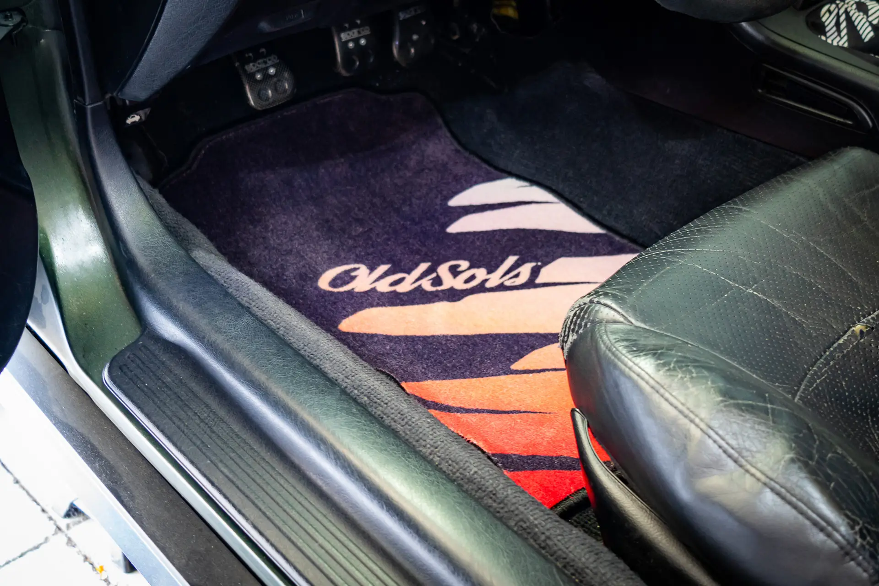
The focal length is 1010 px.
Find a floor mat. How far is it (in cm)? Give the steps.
Pixel: (412, 263)
Edge pixels: (236, 129), (581, 474)
Apparent span = sqrt((581 - 236)^2 + (474 - 129)^2) = 488 px
True span: about 55.0 cm
Distance = focal length * true span / apparent span = 1010 * 55.0 / 488 = 113.8 cm
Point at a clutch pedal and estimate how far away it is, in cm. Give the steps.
Pixel: (264, 77)
Edge pixels: (244, 51), (283, 102)
Apparent span = sqrt((283 - 244)^2 + (102 - 51)^2) = 64 px
True span: about 7.2 cm
Distance = focal length * true span / apparent span = 1010 * 7.2 / 64 = 113.6 cm
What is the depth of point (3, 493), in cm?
97.0
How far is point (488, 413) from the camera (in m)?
0.987
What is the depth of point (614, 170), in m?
1.180
